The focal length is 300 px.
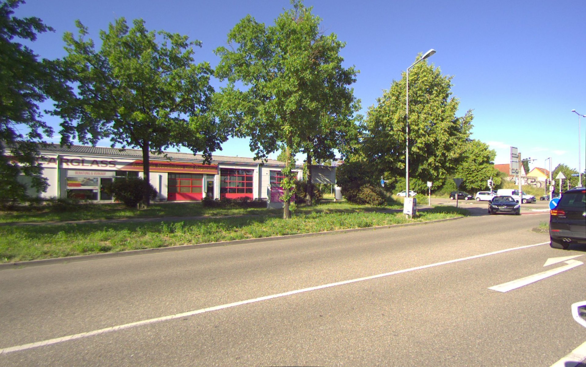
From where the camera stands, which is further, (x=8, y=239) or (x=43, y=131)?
(x=43, y=131)

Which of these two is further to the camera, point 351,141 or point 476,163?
point 476,163

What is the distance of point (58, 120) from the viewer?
1569 centimetres

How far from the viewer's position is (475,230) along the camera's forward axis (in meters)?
12.1

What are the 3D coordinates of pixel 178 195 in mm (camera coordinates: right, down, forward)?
(-11679, 927, 29962)

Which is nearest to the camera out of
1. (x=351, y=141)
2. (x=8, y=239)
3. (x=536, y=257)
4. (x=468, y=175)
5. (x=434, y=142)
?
(x=536, y=257)

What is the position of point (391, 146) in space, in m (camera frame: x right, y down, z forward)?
(5.50, -2.13, 17.18)

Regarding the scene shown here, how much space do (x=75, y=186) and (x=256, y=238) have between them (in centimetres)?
2291

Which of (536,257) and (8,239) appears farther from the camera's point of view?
(8,239)

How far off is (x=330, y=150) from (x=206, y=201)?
41.5 feet

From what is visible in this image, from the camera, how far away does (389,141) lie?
16.9 meters

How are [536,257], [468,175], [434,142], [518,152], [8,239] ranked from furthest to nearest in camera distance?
[468,175] → [518,152] → [434,142] → [8,239] → [536,257]

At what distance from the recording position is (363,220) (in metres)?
13.6

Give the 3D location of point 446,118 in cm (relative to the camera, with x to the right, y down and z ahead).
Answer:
(855, -364, 1703)

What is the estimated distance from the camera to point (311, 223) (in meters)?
12.5

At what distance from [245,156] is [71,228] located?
103ft

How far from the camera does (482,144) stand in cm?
6584

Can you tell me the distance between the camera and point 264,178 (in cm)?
3490

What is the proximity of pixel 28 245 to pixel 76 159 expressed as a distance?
70.2 ft

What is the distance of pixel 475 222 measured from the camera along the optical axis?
15.2 m

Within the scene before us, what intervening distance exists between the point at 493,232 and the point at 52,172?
30.3 meters

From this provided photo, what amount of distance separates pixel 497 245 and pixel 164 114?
15410 millimetres

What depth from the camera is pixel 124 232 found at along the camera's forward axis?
30.6 feet
